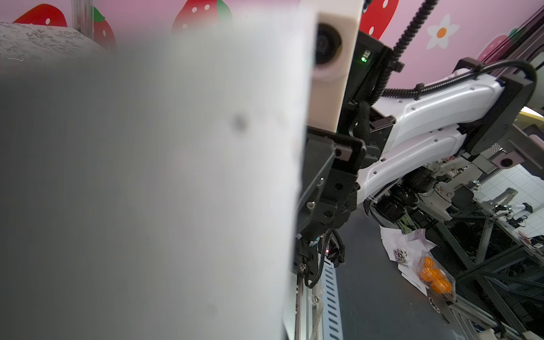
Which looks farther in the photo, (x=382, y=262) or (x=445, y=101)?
(x=382, y=262)

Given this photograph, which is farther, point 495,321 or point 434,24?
point 495,321

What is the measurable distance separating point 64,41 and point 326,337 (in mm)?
811

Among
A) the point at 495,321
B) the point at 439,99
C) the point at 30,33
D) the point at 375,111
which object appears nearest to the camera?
the point at 375,111

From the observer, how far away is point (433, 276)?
519 mm

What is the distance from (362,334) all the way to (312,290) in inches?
4.12

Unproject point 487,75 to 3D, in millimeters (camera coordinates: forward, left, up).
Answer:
(317, -313, 129)

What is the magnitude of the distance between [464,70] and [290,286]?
1.336 feet

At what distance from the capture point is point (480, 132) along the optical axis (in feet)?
1.134

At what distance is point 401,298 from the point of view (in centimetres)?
44.0

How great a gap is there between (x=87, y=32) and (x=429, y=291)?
1148 mm

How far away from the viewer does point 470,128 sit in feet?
1.143

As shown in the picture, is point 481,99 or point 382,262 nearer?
point 481,99

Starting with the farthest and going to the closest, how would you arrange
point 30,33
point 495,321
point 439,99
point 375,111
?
point 495,321
point 30,33
point 439,99
point 375,111

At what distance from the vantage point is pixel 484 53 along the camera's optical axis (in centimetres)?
48.2

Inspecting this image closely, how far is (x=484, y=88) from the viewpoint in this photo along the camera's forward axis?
0.307 m

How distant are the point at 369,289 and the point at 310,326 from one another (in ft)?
0.604

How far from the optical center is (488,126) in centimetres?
33.7

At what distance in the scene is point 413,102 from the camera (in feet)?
0.949

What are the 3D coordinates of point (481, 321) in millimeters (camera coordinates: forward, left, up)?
(538, -554, -375)

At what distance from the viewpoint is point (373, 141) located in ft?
0.798

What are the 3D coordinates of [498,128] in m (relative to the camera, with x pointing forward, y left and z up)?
(0.341, -0.359, 0.062)

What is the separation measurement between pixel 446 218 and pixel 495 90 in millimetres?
945
